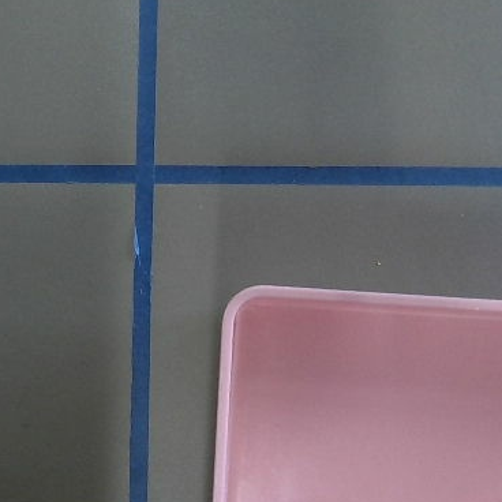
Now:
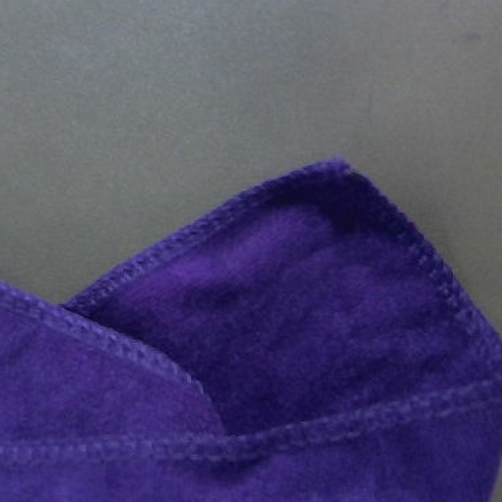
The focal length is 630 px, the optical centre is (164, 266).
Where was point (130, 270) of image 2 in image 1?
out of view
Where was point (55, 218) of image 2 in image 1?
out of view
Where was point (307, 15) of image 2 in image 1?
out of view
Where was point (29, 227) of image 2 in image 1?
out of view
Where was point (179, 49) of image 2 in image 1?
out of view
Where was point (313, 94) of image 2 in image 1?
out of view
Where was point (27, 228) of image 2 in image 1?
out of view
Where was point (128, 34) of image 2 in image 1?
out of view
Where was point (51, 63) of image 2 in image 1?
out of view
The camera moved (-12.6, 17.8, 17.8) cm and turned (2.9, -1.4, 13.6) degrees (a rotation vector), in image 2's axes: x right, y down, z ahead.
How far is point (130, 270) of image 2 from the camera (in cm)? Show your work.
In image 1: out of view, so can't triangulate
Depth by eye ≈ 16.5 cm
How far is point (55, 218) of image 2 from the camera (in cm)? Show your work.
In image 1: out of view, so can't triangulate
Depth by eye ≈ 17.5 cm
